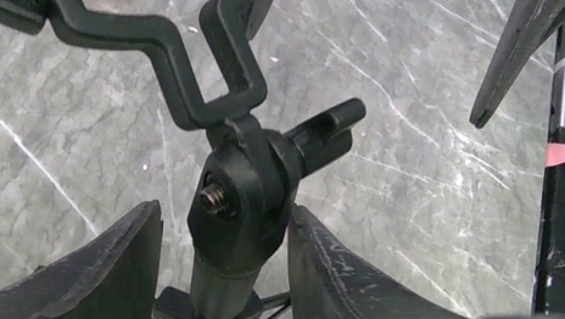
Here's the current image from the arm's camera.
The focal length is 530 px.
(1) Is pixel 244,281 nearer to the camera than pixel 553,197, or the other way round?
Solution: pixel 244,281
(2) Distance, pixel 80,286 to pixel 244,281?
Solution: 2.4in
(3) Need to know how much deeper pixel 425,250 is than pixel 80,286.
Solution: 9.9in
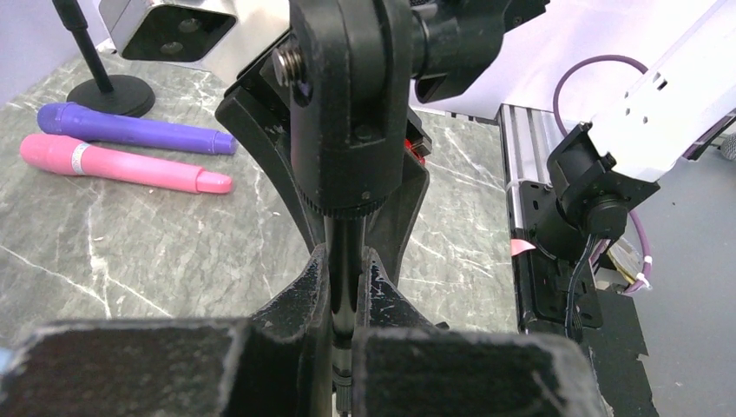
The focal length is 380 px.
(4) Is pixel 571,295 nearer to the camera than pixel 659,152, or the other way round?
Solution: pixel 659,152
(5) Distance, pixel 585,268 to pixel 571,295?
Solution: 2.4in
